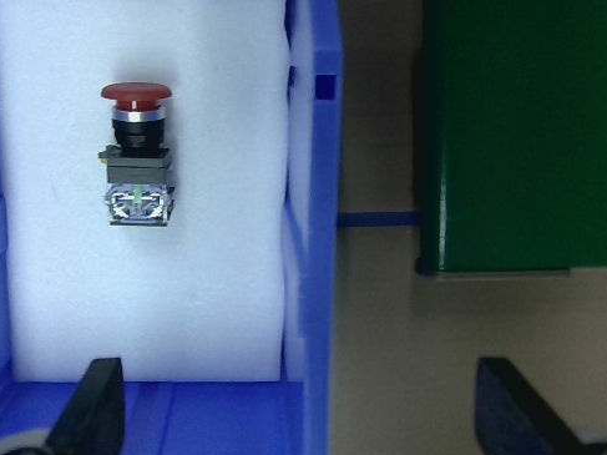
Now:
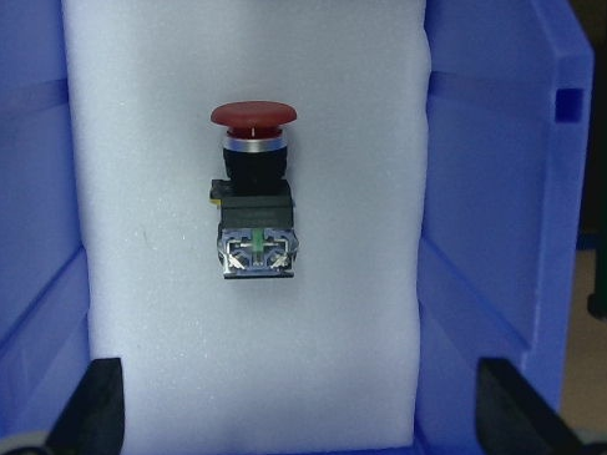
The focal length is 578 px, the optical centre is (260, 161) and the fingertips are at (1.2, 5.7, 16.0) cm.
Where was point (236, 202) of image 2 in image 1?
[119, 162]
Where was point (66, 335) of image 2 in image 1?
out of view
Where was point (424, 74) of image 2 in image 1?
[284, 67]
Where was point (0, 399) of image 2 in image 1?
out of view
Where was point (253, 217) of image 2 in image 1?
[133, 175]
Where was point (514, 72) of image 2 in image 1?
[307, 63]
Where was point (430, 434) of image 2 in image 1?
[289, 371]
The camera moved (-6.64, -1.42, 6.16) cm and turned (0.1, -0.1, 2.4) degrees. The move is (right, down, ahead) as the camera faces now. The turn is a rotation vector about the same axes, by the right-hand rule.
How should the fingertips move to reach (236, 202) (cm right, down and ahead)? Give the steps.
In image 1: (119, 162)
Lens distortion: small
Without the rotation = (119, 162) rotated by (-0.1, 0.1, -2.4) degrees = (120, 169)
Disparity in x = 120 - 236 = -116 px
Pixels from centre = 120 - 260 = -140 px
Depth = (focal length · move right - pixels from centre · move ahead) / disparity = (578 · (-6.64) - (-140) · 6.16) / (-116) = (-3837.92 - (-862.4)) / (-116) = -2975.52 / (-116) = 25.7 cm
Right of the camera = (x - centre x) · depth / focal length = (236 - 260) · 25.7 / 578 = -1.1 cm
Down from the camera = (y - centre y) · depth / focal length = (202 - 161) · 25.7 / 578 = 1.8 cm
Offset = (right, down, depth) - fingertips = (-1.1, 1.8, 25.7) - (1.2, 5.7, 16.0) = (-2.3, -3.9, 9.7) cm
Between the fingers? no
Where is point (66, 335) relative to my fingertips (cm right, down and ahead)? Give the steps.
In image 1: out of view, so can't triangulate
Depth ≈ 26.1 cm
Right of the camera = (x - centre x) · depth / focal length = (66 - 260) · 26.1 / 578 = -8.8 cm
Down from the camera = (y - centre y) · depth / focal length = (335 - 161) · 26.1 / 578 = 7.9 cm
Offset = (right, down, depth) - fingertips = (-8.8, 7.9, 26.1) - (1.2, 5.7, 16.0) = (-10.0, 2.2, 10.1) cm
Between the fingers? no
